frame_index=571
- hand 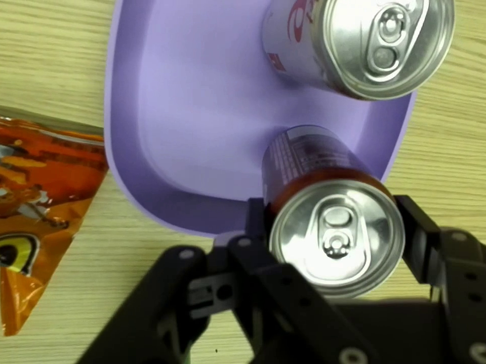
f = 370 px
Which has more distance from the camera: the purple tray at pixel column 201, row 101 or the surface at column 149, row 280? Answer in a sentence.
Between the surface at column 149, row 280 and the purple tray at pixel column 201, row 101, the object deeper in the scene is the purple tray at pixel column 201, row 101.
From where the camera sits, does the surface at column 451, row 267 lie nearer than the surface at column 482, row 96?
yep
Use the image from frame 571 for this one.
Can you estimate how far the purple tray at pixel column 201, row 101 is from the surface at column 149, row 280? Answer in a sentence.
The purple tray at pixel column 201, row 101 lies at a distance from the surface at column 149, row 280 of about 15.6 centimeters.
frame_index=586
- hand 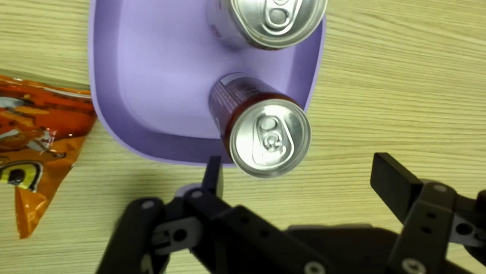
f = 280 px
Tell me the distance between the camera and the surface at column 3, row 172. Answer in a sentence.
The distance between the lens and the surface at column 3, row 172 is 18.3 centimeters.
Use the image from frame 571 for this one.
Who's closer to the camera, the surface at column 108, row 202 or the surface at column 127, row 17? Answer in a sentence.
Between the surface at column 108, row 202 and the surface at column 127, row 17, the one more in the foreground is the surface at column 127, row 17.
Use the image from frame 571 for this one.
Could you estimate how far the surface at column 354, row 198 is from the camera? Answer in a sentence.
The estimated depth of the surface at column 354, row 198 from the camera is 14.3 centimeters.
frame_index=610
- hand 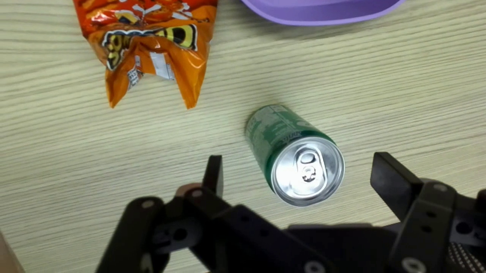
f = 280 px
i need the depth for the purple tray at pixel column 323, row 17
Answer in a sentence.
Measured from the camera, the purple tray at pixel column 323, row 17 is 24.0 centimeters away.
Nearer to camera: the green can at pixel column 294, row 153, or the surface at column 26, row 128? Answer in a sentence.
Comparing the green can at pixel column 294, row 153 with the surface at column 26, row 128, the nearer to the camera is the green can at pixel column 294, row 153.
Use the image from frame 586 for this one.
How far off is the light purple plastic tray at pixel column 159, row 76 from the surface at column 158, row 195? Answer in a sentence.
The Euclidean distance from the surface at column 158, row 195 to the light purple plastic tray at pixel column 159, row 76 measures 12.2 centimeters.
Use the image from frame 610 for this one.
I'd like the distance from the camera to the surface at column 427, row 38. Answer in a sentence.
Measured from the camera, the surface at column 427, row 38 is 28.7 centimeters away.
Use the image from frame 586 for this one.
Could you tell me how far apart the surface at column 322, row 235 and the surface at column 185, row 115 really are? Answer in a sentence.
The estimated distance from the surface at column 185, row 115 to the surface at column 322, row 235 is 19.9 centimeters.
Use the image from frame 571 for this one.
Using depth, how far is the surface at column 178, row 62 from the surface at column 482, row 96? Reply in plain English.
Straight-line distance, the surface at column 178, row 62 to the surface at column 482, row 96: 22.5 centimeters.
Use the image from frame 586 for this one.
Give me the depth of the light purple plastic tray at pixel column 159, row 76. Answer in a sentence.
The estimated depth of the light purple plastic tray at pixel column 159, row 76 from the camera is 24.5 centimeters.
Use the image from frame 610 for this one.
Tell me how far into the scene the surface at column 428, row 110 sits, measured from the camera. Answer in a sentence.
The surface at column 428, row 110 lies at roughly 31.7 centimeters from the camera.
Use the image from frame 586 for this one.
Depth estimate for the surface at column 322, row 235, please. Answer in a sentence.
The surface at column 322, row 235 is at a depth of 8.8 centimeters.
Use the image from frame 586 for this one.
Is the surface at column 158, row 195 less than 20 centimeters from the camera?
nope
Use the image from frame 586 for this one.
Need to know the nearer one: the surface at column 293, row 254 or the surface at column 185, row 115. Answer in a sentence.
Between the surface at column 293, row 254 and the surface at column 185, row 115, the lens is nearest to the surface at column 293, row 254.
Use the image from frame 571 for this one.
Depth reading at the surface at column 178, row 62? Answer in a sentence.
Measured from the camera, the surface at column 178, row 62 is 22.8 centimeters away.
